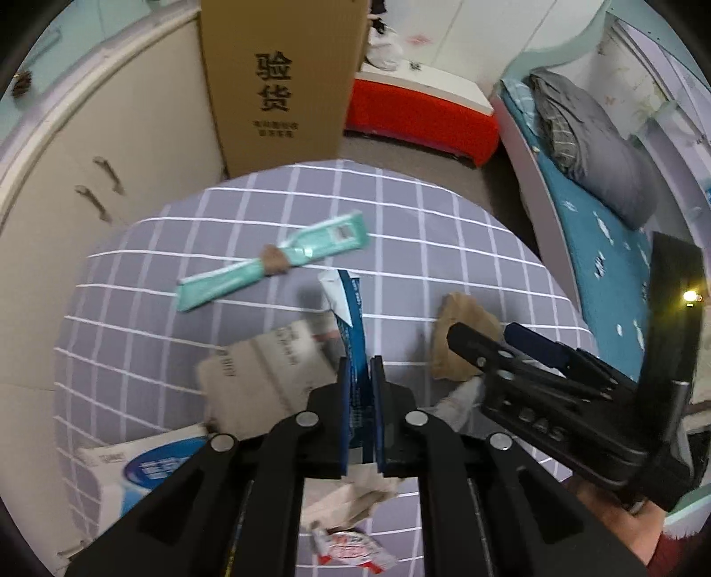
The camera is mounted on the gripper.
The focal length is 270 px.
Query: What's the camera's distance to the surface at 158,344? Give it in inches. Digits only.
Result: 6.2
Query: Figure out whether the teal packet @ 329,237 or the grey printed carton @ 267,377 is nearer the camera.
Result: grey printed carton
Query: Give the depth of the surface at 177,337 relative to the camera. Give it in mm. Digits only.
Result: 161
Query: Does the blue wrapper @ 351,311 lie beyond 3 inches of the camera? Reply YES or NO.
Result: YES
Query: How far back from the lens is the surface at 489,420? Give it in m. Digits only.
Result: 0.181
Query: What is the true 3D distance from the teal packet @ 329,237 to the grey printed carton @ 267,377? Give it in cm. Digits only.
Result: 10.8
